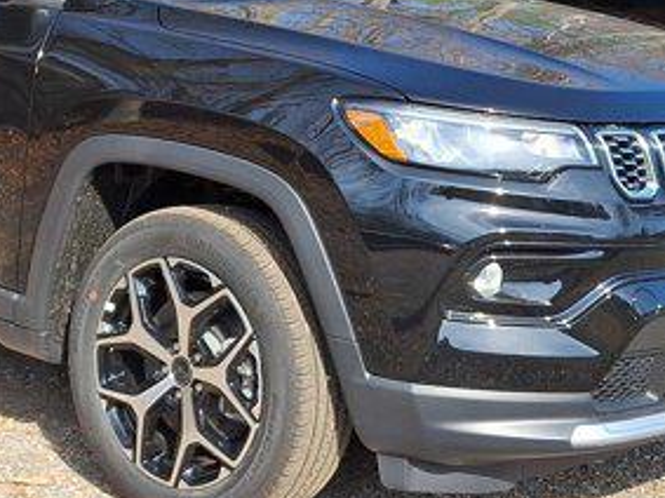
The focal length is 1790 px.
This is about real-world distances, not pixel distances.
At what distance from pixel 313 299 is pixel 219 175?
0.39 meters

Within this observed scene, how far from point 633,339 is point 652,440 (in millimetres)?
263

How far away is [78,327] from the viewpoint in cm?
459

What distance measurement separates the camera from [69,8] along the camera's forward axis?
4632mm

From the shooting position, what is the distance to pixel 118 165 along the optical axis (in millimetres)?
4579

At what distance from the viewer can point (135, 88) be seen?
4.41 metres

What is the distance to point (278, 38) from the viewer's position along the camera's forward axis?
429cm

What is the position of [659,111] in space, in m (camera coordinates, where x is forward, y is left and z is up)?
(4.19, -0.75, 0.32)

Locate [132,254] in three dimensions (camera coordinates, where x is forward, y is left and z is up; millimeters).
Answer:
(4442, 497, -16)

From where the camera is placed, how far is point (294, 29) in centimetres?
434

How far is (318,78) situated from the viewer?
4.12 meters

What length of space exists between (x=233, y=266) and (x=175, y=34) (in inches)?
24.9

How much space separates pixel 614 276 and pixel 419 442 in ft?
1.88

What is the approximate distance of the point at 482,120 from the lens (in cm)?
401

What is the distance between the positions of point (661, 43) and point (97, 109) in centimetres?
151

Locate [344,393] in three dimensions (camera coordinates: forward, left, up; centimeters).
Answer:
(413, -3, -33)

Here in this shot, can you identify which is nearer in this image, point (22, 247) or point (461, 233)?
point (461, 233)

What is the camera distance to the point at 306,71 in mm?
4152

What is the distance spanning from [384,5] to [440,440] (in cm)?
128
